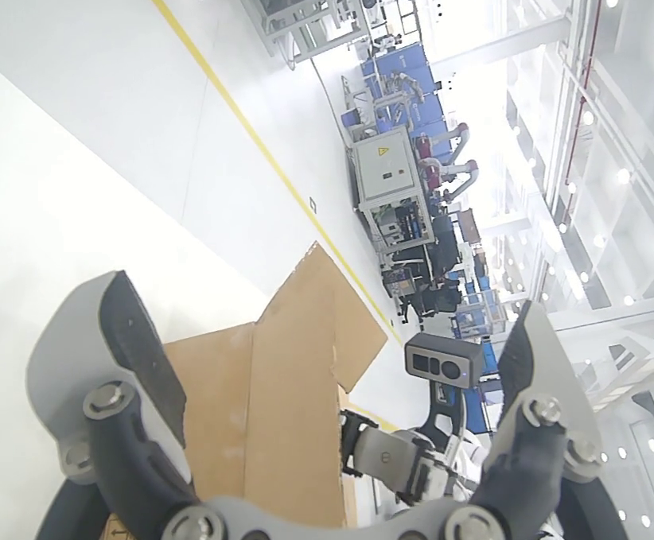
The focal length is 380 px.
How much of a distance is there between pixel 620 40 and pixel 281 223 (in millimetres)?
4987

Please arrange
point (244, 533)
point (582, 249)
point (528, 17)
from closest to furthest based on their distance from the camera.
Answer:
point (244, 533), point (528, 17), point (582, 249)

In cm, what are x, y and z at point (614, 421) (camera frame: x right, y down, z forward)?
(528.4, 278.5, 645.9)

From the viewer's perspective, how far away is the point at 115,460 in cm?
6.9

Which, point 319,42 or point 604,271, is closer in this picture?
point 319,42

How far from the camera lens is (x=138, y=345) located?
95mm

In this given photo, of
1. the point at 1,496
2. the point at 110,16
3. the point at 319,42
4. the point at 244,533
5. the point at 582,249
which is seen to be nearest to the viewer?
the point at 244,533

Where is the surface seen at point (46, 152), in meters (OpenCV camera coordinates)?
(-0.303, -0.127, 0.416)

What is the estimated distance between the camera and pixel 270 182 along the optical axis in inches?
104.03

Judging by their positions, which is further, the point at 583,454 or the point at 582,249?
the point at 582,249

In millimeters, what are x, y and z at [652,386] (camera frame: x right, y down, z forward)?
(5378, 1909, 5761)

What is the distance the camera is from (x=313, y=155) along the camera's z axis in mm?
3817

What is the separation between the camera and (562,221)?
6826mm

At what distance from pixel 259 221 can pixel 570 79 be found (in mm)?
5584

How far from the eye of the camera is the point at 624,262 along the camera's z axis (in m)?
5.648

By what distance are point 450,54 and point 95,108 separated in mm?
5675

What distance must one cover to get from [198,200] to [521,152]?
7032 mm

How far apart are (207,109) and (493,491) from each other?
2279 millimetres

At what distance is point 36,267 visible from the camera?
0.374 metres

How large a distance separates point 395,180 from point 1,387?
510.6cm

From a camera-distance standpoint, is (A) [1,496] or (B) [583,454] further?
(A) [1,496]

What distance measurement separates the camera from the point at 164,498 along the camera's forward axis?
0.066 m

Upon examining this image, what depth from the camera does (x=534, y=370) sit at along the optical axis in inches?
3.59
